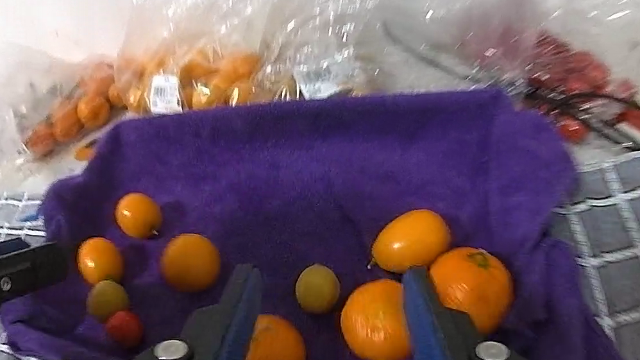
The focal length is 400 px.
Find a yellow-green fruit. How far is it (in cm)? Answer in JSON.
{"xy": [317, 286], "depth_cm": 19.7}
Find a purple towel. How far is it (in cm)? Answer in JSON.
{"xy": [324, 156], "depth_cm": 28.6}
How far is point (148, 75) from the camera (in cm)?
36.9
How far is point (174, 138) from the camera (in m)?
0.31
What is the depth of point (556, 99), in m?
0.26
